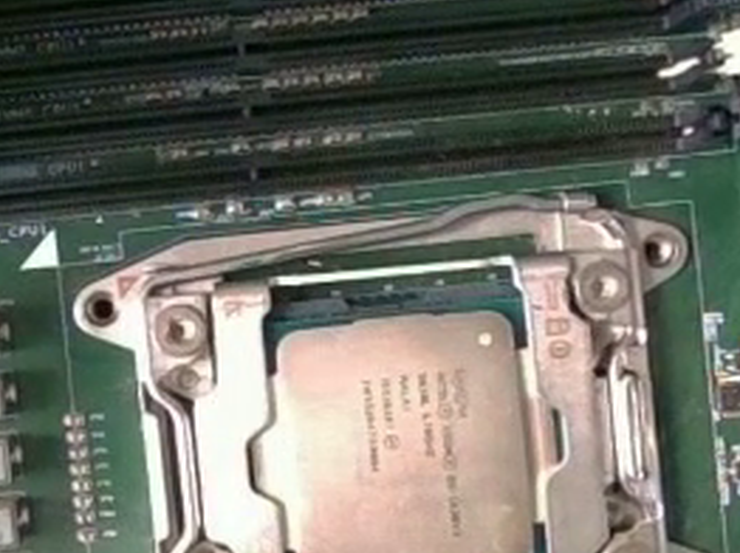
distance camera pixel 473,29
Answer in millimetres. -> The camera is 188 mm from pixel 473,29.
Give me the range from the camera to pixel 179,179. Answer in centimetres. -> I'd estimate 18.3 cm.
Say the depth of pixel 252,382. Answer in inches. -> Depth: 7.0 in.
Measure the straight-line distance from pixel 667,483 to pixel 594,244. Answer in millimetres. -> Straight line: 43 mm.
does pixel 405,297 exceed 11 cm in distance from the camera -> yes
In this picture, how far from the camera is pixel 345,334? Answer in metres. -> About 0.179 m from the camera.
